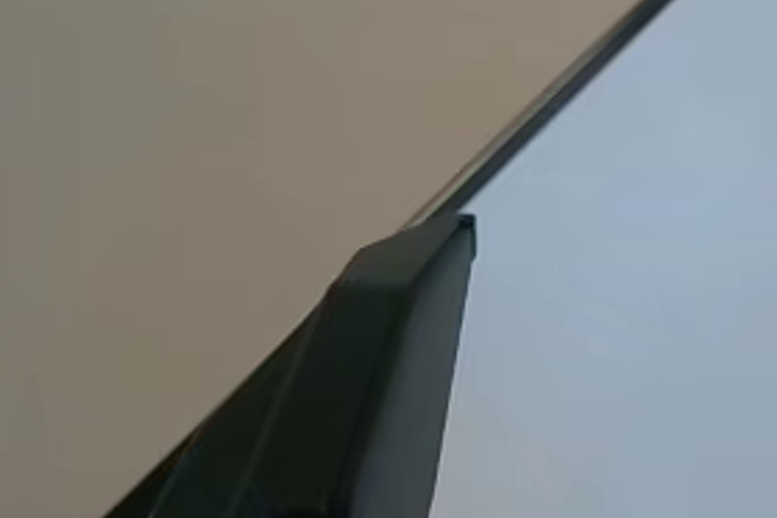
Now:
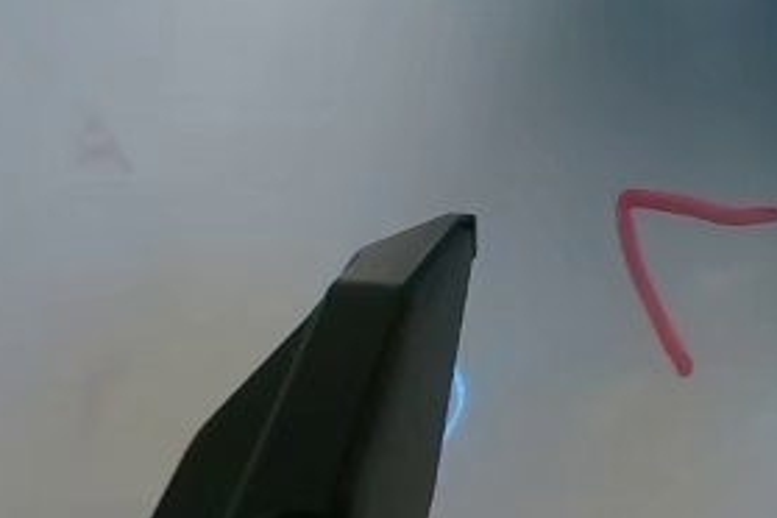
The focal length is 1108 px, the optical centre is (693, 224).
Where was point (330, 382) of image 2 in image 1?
on the gripper
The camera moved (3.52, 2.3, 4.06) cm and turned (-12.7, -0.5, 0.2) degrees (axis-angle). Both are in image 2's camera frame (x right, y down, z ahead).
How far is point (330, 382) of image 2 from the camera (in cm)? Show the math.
Match in image 1: it moves with the camera, so can't triangulate
Depth by eye: about 8.8 cm
